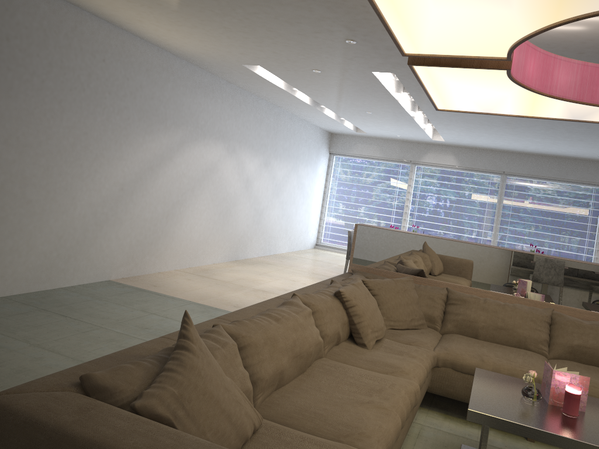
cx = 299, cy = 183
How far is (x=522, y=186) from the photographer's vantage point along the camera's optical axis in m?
9.86

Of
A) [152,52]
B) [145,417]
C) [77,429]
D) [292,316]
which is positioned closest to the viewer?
[77,429]

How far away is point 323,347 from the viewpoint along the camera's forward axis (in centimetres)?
267

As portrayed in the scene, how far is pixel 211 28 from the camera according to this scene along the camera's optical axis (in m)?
4.55

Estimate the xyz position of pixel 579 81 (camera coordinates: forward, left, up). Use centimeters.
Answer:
(276, -150, 55)

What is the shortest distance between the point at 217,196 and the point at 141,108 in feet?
6.55

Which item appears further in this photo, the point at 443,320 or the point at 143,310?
the point at 143,310

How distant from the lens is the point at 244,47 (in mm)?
5007

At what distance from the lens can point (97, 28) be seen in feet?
15.5

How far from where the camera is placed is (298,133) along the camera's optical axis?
9.45m

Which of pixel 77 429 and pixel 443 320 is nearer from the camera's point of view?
pixel 77 429

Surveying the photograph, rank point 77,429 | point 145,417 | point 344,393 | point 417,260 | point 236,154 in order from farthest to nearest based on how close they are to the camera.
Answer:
1. point 236,154
2. point 417,260
3. point 344,393
4. point 145,417
5. point 77,429

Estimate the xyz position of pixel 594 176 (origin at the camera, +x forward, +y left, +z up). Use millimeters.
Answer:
(9282, -5297, 136)

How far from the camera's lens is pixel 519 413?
2207 mm

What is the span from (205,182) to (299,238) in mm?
3807

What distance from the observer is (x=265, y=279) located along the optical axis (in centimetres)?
668

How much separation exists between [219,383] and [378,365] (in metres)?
1.31

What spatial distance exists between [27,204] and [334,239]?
7570mm

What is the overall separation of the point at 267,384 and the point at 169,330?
221 centimetres

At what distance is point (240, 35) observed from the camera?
4640mm

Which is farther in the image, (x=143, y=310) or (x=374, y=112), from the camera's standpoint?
(x=374, y=112)

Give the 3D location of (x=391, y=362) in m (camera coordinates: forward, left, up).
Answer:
(2.67, -0.47, -0.92)

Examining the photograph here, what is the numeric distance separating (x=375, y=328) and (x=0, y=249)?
3.06 meters
